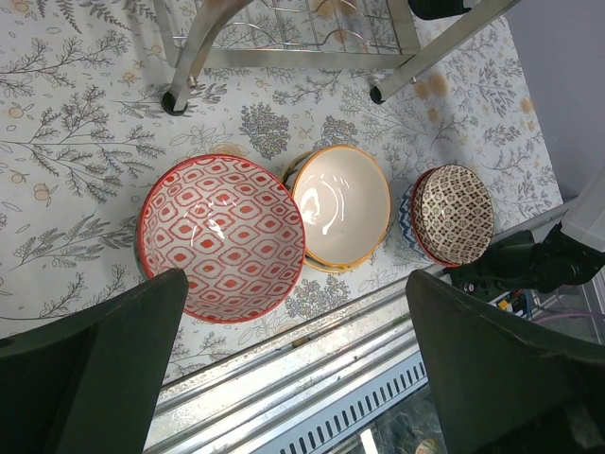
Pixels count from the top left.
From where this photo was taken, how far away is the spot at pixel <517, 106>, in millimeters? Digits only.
640
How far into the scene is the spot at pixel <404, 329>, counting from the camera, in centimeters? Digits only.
44.8
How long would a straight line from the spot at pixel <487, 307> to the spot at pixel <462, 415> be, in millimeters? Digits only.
31
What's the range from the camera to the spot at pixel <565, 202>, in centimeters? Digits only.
67.5
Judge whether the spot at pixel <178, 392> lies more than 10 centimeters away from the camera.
Yes.
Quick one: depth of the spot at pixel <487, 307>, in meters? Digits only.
0.103
